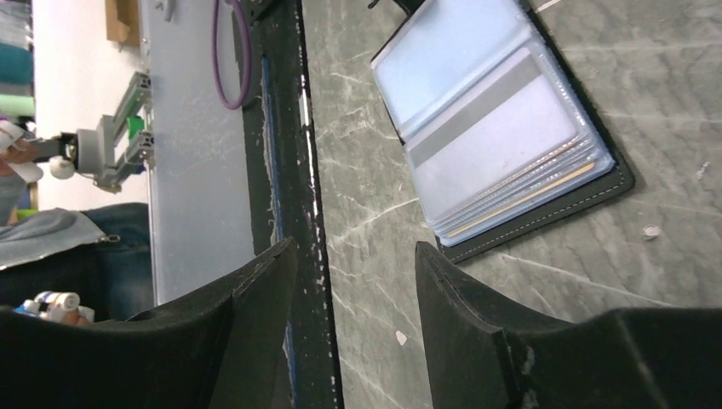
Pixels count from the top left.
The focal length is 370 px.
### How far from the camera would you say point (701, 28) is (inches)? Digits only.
5.6

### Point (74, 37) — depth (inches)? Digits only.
88.9

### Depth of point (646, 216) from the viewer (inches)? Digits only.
6.1

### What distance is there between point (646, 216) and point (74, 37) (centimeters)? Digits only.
303.3

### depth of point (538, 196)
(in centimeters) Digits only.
17.1

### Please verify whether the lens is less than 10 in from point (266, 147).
no

